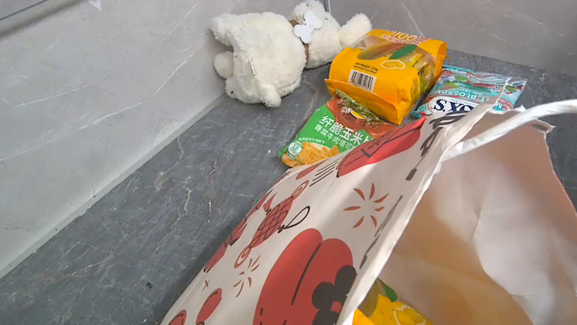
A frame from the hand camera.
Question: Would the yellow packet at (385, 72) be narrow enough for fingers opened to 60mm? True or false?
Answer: False.

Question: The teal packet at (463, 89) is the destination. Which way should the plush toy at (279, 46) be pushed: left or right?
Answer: Right.

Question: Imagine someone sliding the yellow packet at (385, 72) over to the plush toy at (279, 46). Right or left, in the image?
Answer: Left.

